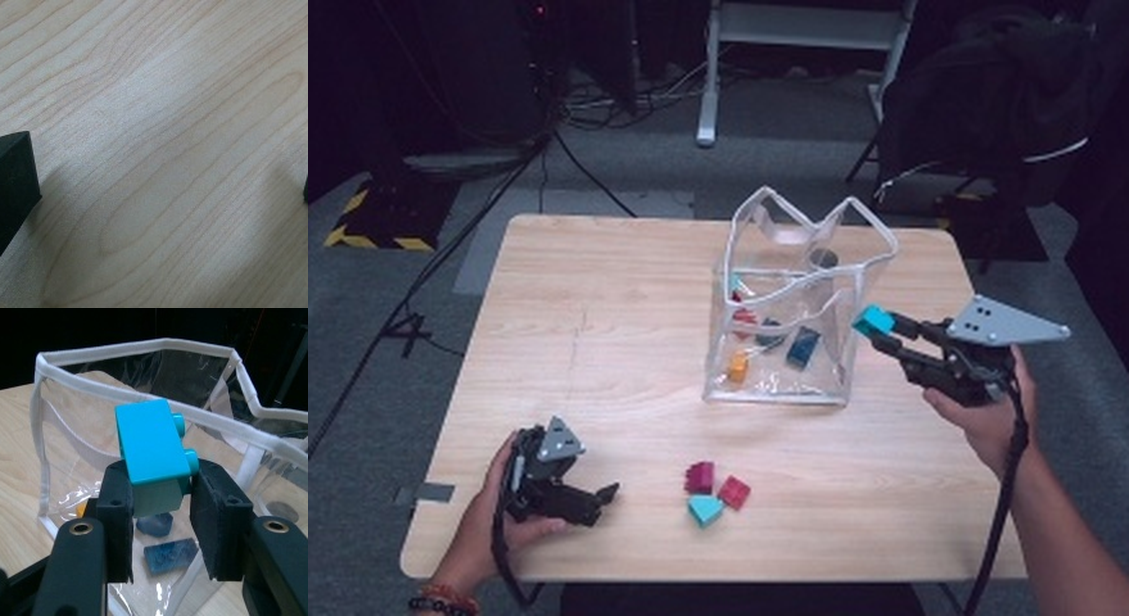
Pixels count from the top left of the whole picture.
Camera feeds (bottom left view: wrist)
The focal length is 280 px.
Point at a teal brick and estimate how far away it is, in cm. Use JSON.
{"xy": [154, 453], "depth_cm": 9.3}
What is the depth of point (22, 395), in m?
0.574
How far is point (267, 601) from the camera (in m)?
0.066
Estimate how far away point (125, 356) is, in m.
0.271
